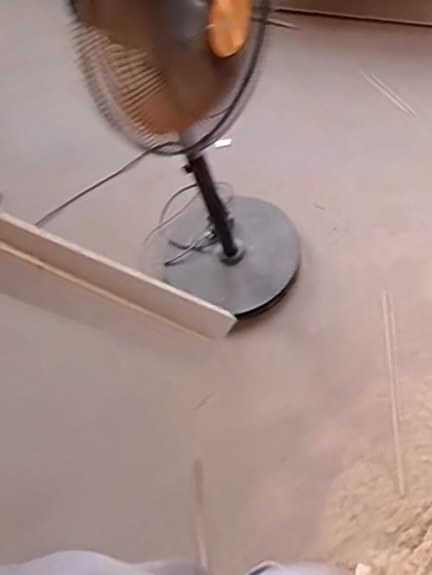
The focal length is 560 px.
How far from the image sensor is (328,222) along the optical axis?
1.882 metres

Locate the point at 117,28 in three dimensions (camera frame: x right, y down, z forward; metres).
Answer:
(-0.184, -0.482, 1.019)

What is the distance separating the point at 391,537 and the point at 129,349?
0.832 metres

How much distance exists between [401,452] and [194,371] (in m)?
0.618

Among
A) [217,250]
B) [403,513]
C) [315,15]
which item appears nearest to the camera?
[403,513]

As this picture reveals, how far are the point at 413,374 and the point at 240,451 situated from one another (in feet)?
1.720

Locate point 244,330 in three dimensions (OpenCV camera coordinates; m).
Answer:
(0.092, 0.127, 1.791)

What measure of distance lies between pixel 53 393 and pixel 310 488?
0.726 meters

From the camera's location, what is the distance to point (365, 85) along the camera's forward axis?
2.222 metres

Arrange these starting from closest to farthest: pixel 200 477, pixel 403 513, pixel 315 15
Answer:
pixel 403 513 < pixel 200 477 < pixel 315 15

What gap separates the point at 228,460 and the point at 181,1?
118.2 centimetres

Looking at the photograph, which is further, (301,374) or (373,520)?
(301,374)

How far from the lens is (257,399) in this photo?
169.4cm

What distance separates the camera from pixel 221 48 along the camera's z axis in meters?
0.927

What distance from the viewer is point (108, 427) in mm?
1682

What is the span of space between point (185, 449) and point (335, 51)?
1.743 meters

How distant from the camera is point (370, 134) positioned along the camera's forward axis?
206.1 centimetres

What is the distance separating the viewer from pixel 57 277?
0.539m

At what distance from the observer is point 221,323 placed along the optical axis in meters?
0.754

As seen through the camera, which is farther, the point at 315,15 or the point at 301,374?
the point at 315,15

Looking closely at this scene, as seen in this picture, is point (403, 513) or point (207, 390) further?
point (207, 390)

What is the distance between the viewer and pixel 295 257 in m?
1.760

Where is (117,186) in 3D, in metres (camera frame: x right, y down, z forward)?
(-0.354, -0.373, 2.087)
